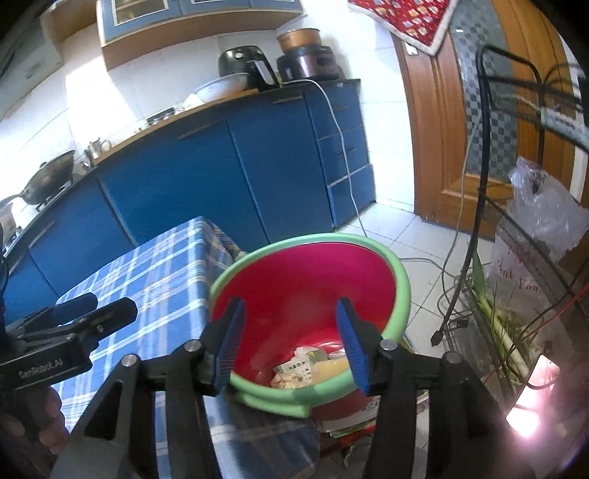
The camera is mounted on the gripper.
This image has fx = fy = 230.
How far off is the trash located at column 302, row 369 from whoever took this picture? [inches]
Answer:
14.1
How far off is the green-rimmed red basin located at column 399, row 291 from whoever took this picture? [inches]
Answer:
7.7
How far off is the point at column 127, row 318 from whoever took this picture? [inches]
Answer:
4.8
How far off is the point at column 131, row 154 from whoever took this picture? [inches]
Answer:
20.5
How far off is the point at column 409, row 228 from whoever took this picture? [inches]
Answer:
43.7
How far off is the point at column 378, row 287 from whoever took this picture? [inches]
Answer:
11.4
